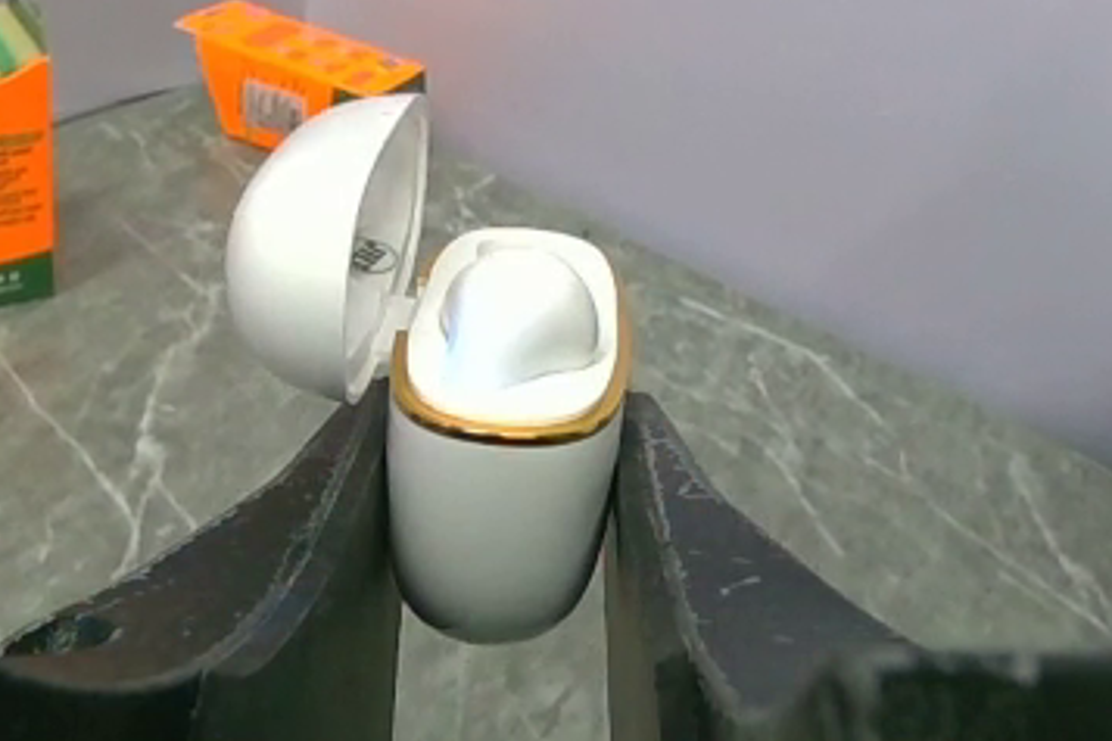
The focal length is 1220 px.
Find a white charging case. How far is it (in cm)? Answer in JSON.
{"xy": [503, 356], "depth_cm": 11.3}
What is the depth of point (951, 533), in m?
0.641
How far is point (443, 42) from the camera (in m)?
0.923
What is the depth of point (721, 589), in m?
0.087
